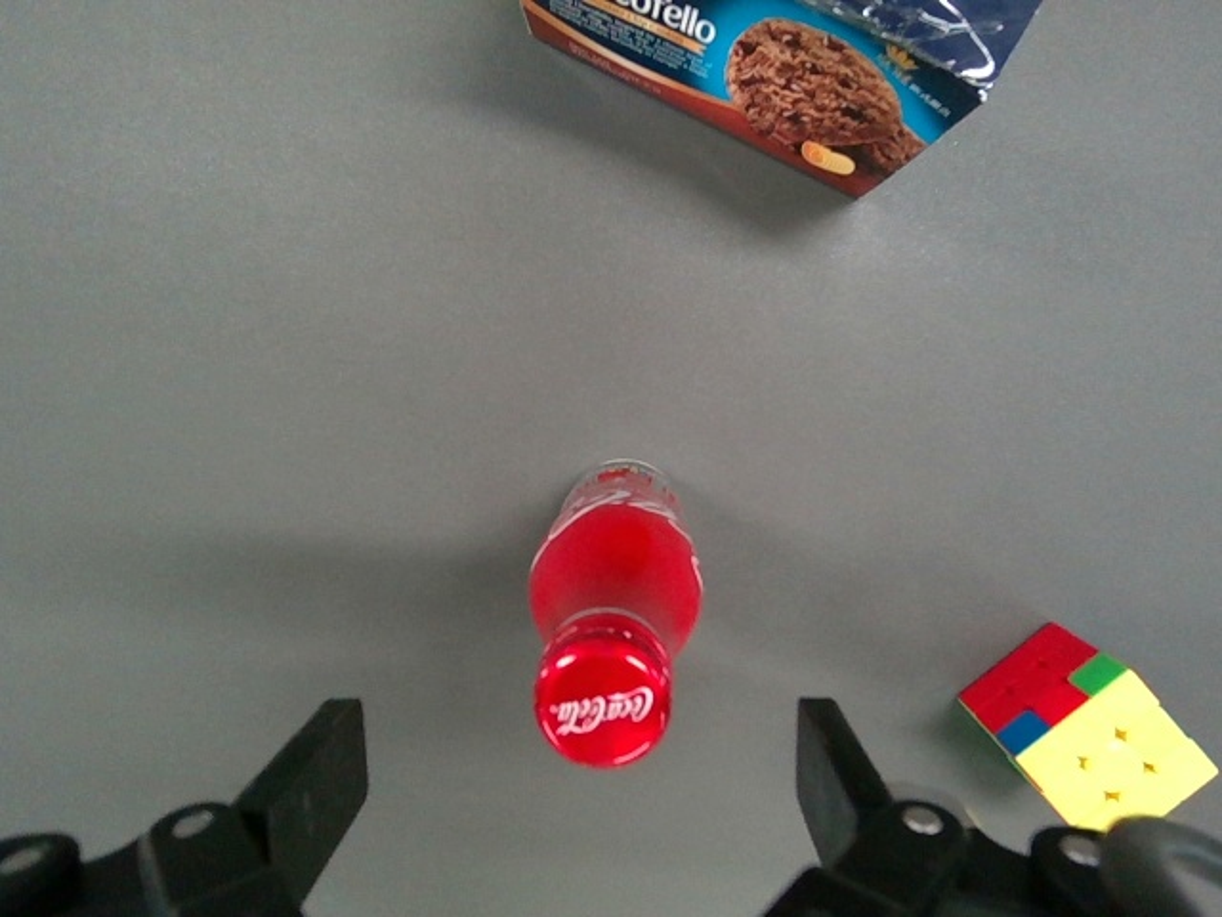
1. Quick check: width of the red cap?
2.6 centimeters
